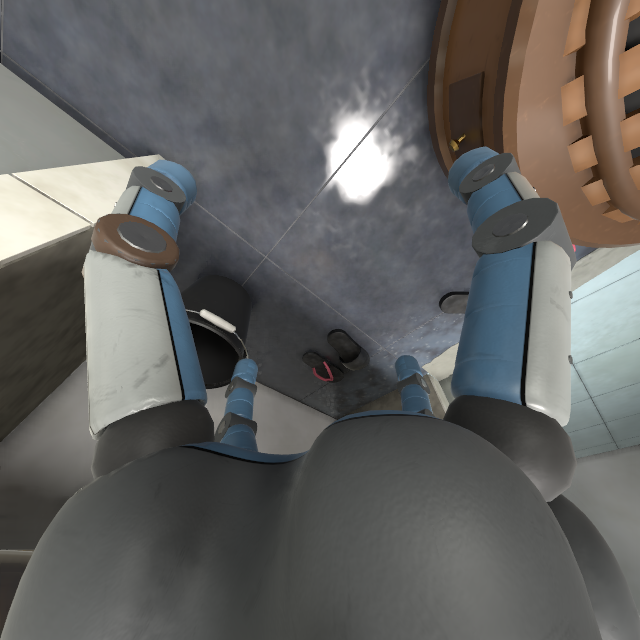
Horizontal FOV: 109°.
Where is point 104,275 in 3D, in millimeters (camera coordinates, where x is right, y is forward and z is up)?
(-58, 61, 12)

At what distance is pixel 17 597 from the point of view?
0.032m

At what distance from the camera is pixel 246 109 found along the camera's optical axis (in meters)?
0.476

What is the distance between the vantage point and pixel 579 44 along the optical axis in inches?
9.30

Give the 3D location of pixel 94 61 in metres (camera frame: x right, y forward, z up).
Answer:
(-0.435, 0.433, 0.499)

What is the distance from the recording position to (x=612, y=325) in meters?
0.869

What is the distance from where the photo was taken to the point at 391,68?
43.9 centimetres

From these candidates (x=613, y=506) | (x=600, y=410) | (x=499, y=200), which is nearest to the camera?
(x=499, y=200)

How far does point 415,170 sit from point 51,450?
112.9 cm

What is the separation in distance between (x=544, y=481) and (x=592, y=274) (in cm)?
109.6

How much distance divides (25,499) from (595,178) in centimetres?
120.6

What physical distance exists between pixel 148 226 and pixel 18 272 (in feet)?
1.049

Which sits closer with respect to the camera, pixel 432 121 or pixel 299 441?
pixel 432 121

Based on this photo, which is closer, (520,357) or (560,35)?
(520,357)

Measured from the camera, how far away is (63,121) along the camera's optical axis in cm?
41.6

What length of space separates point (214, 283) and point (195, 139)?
0.344 meters

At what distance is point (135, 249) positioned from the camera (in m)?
0.068

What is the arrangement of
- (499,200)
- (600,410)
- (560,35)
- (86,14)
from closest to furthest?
(499,200) → (560,35) → (86,14) → (600,410)

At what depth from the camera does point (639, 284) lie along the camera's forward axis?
0.752 m

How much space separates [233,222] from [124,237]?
0.635 m

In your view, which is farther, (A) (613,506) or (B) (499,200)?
(A) (613,506)

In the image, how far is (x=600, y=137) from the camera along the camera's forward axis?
0.892ft

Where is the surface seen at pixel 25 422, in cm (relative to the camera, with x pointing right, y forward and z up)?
(-72.4, 55.2, -25.2)
